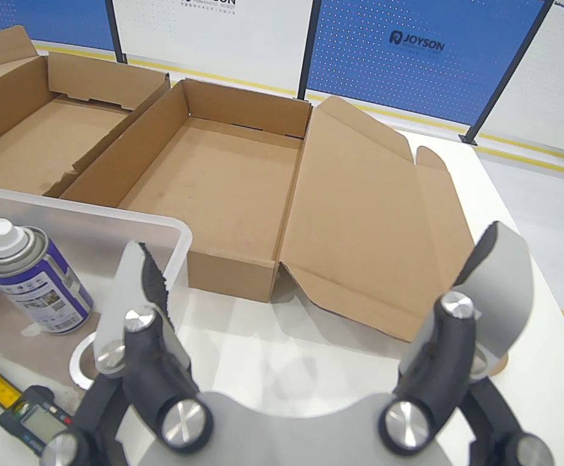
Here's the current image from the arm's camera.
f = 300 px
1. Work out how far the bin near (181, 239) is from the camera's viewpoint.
about 8.8 in
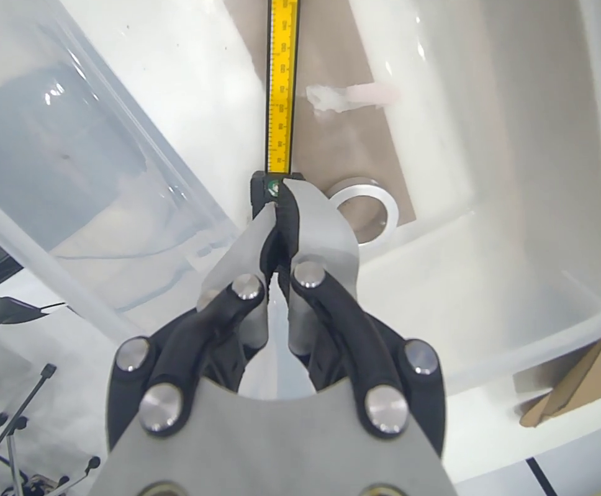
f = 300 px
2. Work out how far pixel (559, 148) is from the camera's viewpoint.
about 7.3 in
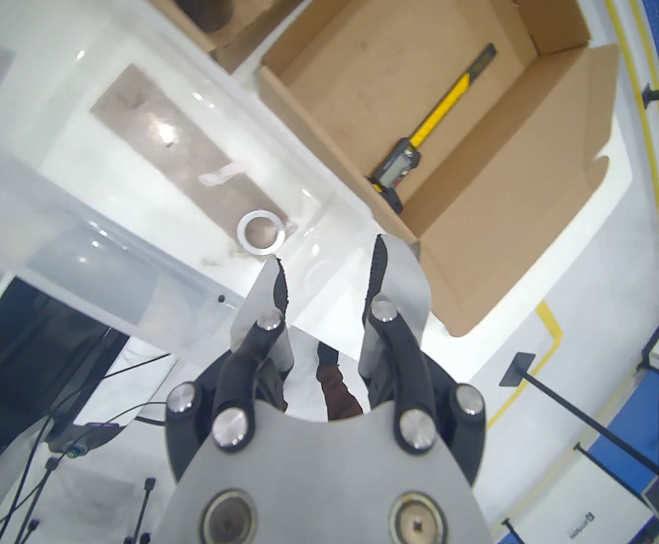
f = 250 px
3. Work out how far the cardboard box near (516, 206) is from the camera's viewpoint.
about 12.6 in
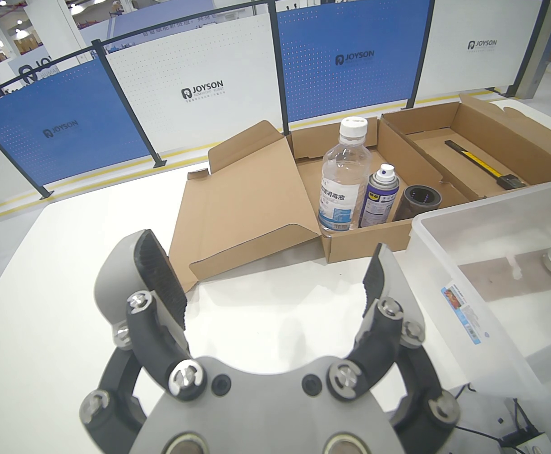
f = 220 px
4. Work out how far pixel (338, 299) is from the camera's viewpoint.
about 11.8 in
